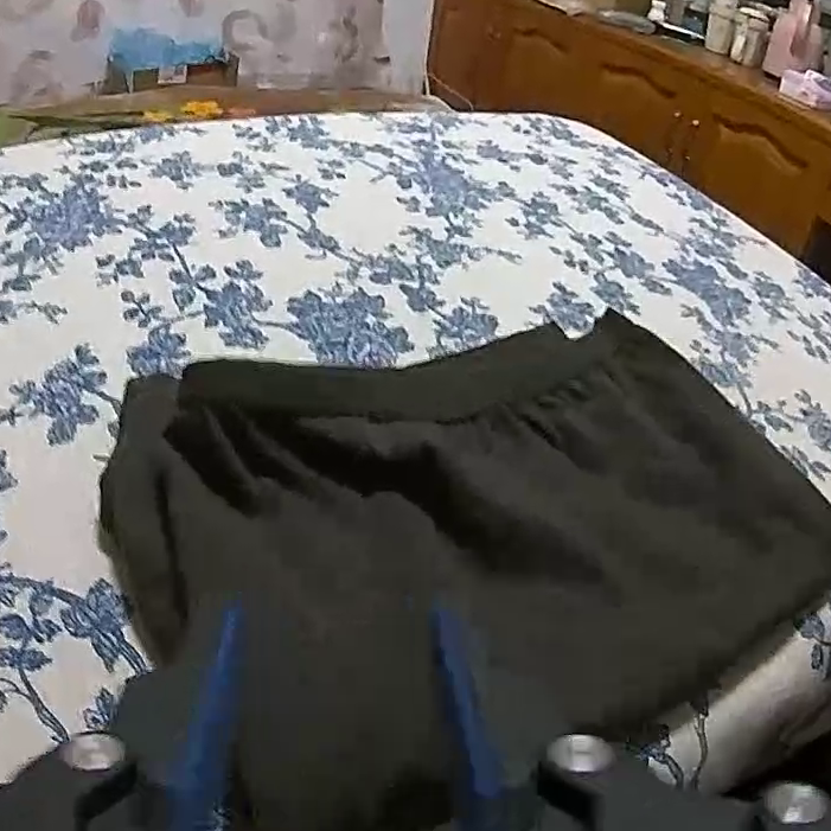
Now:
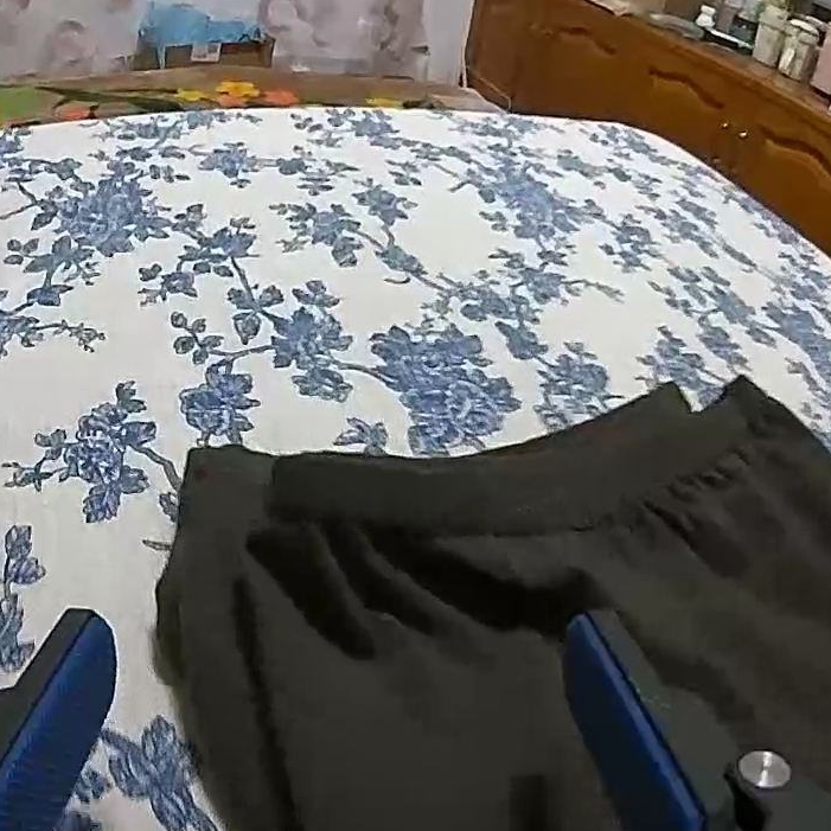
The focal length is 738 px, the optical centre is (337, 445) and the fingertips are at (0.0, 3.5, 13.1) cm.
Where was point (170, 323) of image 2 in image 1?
[120, 298]
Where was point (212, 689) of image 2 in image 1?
[138, 549]
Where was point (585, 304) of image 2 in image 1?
[484, 266]
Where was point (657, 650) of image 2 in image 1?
[517, 531]
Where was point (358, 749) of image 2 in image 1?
[248, 588]
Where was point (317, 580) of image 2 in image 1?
[212, 452]
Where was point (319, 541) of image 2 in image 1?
[212, 420]
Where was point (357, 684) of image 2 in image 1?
[246, 534]
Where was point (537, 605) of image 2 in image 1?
[393, 472]
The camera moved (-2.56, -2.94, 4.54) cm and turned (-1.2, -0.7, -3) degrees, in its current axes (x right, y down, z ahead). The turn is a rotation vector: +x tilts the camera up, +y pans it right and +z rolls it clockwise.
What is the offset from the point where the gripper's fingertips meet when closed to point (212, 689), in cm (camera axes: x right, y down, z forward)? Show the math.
Same point in image 1: (138, 549)
Lens distortion: small
Corrected for the turn = (138, 549) rotated by (1.2, 0.7, 3) degrees = (143, 523)
Parallax in y = 523 - 689 = -166 px
Pixels from centre = 523 - 445 = 78 px
Depth = (focal length · move down - pixels from centre · move ahead) / parallax = (738 · (-2.94) - 78 · 4.54) / (-166) = (-2169.72 - 354.12) / (-166) = -2523.84 / (-166) = 15.2 cm
Right of the camera ≈ -2.7 cm
Down from the camera ≈ 5.3 cm
Offset = (right, down, depth) - fingertips = (-2.7, 5.3, 15.2) - (0.0, 3.5, 13.1) = (-2.7, 1.8, 2.1) cm
Between the fingers? no
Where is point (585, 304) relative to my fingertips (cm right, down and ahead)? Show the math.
Same point in image 1: (484, 266)
Lens distortion: too large to triangulate
Depth by eye ≈ 29.8 cm
Right of the camera ≈ 10.6 cm
Down from the camera ≈ -6.0 cm
Offset = (right, down, depth) - fingertips = (10.6, -6.0, 29.8) - (0.0, 3.5, 13.1) = (10.6, -9.5, 16.7) cm
Between the fingers? no
